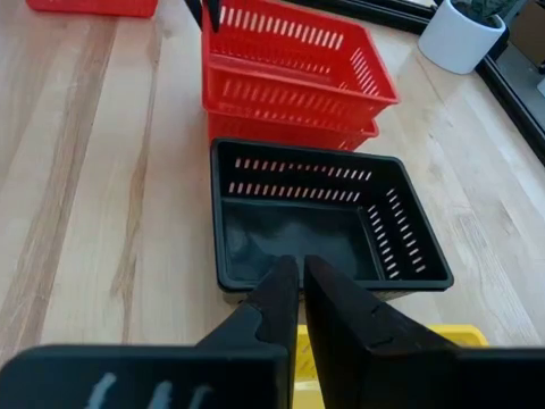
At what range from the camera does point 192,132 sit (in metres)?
0.330

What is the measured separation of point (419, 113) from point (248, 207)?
0.294m

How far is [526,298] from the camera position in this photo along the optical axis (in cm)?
33.1

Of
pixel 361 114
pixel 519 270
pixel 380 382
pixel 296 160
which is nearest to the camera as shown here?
pixel 380 382

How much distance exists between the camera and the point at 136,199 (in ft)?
0.893

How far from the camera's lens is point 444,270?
24.1cm

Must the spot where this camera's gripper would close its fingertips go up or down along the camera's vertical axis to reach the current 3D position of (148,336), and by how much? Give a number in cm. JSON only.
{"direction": "down", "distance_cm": 6.1}

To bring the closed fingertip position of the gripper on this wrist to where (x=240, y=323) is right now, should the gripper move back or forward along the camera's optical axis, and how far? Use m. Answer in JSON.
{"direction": "back", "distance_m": 0.045}

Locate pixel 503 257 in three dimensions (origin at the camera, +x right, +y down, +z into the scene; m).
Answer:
(0.221, 0.051, 0.354)

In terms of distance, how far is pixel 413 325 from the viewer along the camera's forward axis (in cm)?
6.5

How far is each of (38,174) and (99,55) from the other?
0.516 ft

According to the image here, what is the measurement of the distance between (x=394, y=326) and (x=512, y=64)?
3.731 meters

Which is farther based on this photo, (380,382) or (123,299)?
(123,299)

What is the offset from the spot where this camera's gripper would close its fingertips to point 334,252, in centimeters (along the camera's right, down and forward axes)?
(4.1, 1.9, 18.3)

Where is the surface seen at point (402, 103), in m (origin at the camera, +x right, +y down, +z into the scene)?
(0.164, -0.127, 0.468)

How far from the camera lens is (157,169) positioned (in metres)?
0.294

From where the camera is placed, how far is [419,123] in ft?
1.488

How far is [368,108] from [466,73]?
14.93 inches

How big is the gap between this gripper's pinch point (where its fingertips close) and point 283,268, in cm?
1.6

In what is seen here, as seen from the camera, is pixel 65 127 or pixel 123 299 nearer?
pixel 123 299

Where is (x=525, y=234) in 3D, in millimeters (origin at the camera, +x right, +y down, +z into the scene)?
(263, 31, 385)

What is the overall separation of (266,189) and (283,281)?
0.208 meters

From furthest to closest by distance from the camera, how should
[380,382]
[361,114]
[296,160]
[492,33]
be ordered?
[492,33] > [361,114] > [296,160] > [380,382]

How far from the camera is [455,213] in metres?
0.373

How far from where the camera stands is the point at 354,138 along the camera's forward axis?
0.315 m

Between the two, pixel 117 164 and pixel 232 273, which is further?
pixel 117 164

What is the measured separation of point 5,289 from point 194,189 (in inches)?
5.55
